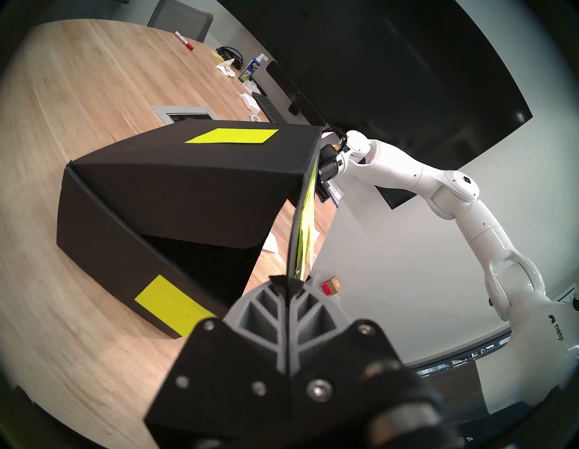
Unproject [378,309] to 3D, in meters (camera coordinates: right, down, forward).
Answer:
(0.750, 0.717, 1.766)

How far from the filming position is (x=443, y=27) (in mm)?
788

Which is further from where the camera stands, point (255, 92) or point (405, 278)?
point (405, 278)

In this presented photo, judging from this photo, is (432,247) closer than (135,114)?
No

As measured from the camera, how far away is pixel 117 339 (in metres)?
0.237

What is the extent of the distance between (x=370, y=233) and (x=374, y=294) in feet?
1.830

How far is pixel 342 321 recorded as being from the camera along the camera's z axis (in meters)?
0.080

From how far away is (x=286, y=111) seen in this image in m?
1.336

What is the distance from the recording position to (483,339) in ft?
5.059

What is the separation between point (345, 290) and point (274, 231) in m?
1.367

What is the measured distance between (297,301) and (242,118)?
3.070ft

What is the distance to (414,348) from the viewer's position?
6.021 ft

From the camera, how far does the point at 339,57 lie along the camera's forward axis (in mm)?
1022

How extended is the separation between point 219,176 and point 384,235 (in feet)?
4.991

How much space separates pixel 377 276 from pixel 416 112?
114.3 cm

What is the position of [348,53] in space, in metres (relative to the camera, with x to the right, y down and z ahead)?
(0.301, -0.856, 1.002)

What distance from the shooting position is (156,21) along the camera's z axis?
2.436 ft

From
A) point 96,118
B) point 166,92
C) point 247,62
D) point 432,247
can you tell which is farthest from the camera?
point 432,247

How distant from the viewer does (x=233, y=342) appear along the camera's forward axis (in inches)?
2.72

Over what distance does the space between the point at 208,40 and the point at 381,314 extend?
7.987ft

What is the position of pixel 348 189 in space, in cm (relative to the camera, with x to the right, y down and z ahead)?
(39.0, -21.8, 141.2)

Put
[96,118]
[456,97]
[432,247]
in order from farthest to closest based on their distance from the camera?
1. [432,247]
2. [456,97]
3. [96,118]

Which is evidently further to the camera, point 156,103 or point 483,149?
point 483,149
